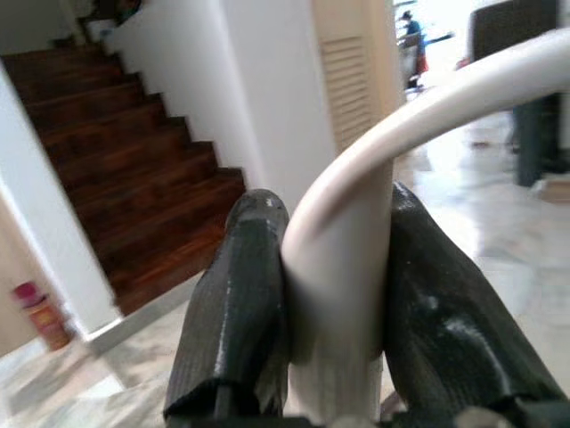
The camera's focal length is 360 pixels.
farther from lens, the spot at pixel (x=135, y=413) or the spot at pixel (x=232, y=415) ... spot at pixel (x=135, y=413)
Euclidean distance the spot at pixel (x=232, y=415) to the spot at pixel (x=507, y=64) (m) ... 0.086
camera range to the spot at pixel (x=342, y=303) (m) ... 0.068
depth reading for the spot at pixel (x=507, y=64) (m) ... 0.064
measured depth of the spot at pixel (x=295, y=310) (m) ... 0.072
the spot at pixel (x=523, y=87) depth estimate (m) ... 0.069
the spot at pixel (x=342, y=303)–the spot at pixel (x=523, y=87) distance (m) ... 0.053
